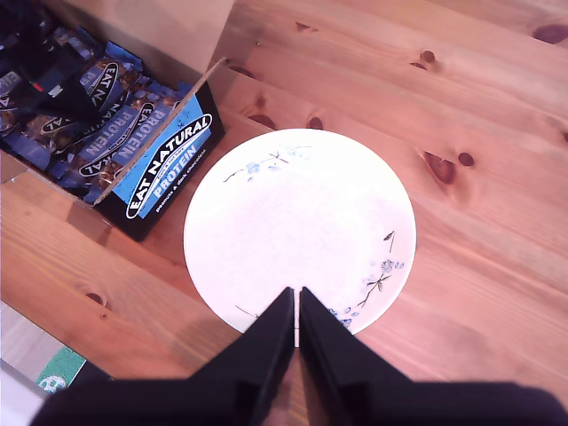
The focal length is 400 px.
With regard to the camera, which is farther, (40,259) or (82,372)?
(40,259)

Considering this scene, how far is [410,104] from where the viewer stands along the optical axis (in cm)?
41.8

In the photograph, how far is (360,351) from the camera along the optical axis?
3.48 inches

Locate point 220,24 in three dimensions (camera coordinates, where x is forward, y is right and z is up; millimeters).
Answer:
(324, -56, 154)

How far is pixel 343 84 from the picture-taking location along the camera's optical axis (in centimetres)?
43.3

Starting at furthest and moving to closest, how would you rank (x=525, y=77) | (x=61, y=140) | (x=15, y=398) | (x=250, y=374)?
(x=525, y=77), (x=61, y=140), (x=15, y=398), (x=250, y=374)

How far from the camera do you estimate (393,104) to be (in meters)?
0.42

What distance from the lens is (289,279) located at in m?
0.35

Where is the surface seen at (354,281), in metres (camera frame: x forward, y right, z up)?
(0.340, 0.055, -0.056)

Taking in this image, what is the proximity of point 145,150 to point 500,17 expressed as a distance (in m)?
0.42

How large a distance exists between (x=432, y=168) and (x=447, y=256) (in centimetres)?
8.8

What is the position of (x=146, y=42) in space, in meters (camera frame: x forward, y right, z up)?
(0.345, -0.122, 0.148)

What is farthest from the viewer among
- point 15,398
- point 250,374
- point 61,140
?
point 61,140

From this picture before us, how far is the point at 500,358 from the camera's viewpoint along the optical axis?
32.2 cm

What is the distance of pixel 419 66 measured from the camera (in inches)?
17.19

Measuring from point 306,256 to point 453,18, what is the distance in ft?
1.08

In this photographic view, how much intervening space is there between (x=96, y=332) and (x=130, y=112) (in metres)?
0.20

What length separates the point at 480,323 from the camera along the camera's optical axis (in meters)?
0.33

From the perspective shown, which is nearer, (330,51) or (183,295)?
(183,295)

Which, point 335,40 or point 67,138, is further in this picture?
point 335,40

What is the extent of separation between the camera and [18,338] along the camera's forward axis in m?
0.35

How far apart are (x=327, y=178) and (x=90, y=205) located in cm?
20.1

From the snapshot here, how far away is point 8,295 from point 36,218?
0.246ft
